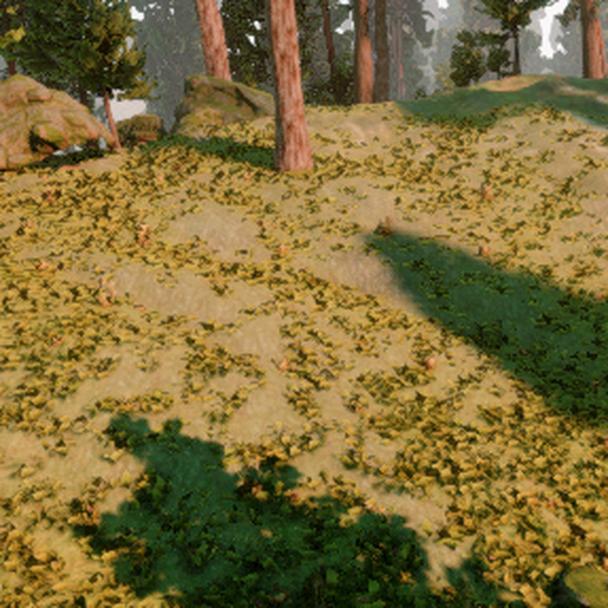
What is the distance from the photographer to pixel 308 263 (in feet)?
76.4

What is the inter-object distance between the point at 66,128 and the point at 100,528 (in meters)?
22.2

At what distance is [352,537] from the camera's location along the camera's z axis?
1377 centimetres

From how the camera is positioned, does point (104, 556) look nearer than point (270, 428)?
Yes

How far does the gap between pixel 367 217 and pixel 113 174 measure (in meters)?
11.7

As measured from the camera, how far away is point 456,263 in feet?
80.5

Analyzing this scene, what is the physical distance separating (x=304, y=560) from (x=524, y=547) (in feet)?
14.9

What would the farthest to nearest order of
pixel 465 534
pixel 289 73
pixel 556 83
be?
pixel 556 83
pixel 289 73
pixel 465 534

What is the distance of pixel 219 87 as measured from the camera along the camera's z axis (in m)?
42.5

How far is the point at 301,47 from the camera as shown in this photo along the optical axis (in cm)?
6113

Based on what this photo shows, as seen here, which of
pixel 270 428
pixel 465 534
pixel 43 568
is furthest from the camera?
pixel 270 428

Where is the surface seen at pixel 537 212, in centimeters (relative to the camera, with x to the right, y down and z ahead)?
(912, -367, 2801)

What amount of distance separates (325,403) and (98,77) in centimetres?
2976

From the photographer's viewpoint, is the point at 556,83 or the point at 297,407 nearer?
the point at 297,407

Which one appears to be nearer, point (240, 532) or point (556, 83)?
point (240, 532)

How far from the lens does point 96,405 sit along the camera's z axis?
1489 cm

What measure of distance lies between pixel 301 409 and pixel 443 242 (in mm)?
11182

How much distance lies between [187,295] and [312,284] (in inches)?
175

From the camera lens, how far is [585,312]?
22747mm

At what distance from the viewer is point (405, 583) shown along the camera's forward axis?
511 inches

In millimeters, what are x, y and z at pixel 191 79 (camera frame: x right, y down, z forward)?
(-7403, -14546, 42930)

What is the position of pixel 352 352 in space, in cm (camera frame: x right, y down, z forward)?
(127, 134, 1921)

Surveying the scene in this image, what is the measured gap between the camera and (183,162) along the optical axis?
30.3 meters
